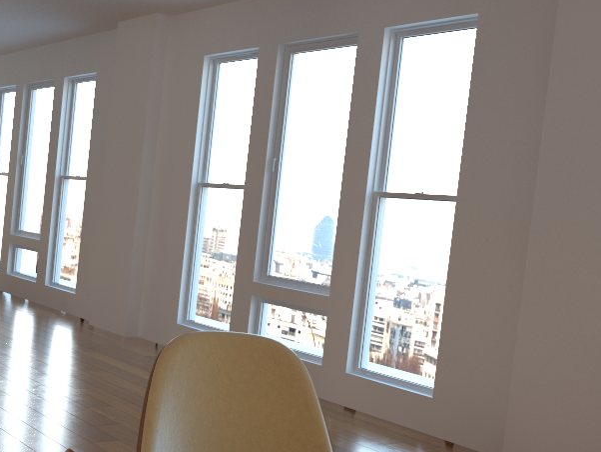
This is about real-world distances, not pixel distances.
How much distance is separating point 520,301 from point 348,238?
4.55ft

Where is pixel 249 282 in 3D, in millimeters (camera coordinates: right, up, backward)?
(-368, -406, -6343)

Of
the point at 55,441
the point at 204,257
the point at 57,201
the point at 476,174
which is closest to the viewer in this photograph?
the point at 55,441

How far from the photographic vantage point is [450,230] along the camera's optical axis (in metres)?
4.99

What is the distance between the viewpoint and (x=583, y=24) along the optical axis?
420cm

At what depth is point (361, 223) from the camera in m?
5.46

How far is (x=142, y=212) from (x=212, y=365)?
5191 mm

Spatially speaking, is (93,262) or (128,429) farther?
(93,262)

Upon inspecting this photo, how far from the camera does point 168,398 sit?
2.33m

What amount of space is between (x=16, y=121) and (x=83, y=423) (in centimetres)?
655

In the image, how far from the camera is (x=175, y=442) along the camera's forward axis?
7.51ft

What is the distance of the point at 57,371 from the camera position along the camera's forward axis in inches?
220

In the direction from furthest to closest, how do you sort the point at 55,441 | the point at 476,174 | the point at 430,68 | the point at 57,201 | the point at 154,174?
the point at 57,201
the point at 154,174
the point at 430,68
the point at 476,174
the point at 55,441

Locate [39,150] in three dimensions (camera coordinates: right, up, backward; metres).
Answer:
(-2.83, 0.81, -9.75)

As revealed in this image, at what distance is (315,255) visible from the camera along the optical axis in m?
5.91

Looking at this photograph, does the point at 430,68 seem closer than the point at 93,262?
Yes

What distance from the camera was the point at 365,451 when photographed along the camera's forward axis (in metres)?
4.32

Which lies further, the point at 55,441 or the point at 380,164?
the point at 380,164

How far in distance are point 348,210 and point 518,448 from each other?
1935 millimetres

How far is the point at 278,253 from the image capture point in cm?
623

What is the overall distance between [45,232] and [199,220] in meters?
2.84

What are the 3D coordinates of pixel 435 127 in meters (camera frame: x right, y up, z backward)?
(0.79, 0.57, -5.21)

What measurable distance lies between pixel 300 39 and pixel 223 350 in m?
3.98
